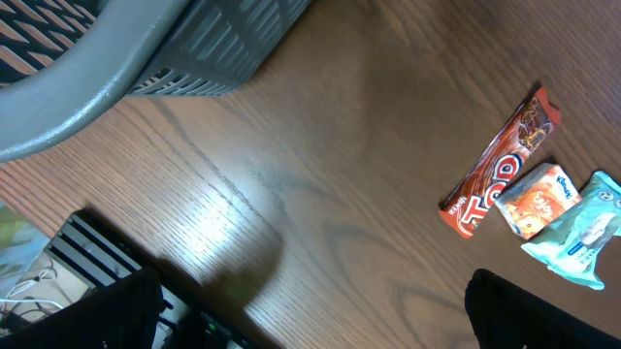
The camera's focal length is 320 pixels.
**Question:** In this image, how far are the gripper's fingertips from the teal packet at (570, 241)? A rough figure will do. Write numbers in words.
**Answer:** thirty-seven centimetres

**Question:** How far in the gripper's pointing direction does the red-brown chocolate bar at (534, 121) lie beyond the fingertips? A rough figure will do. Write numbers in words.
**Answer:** twenty-six centimetres

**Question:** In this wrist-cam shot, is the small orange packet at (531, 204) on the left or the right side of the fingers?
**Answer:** right

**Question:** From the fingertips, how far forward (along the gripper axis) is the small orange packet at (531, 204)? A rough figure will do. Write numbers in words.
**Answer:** twenty-two centimetres

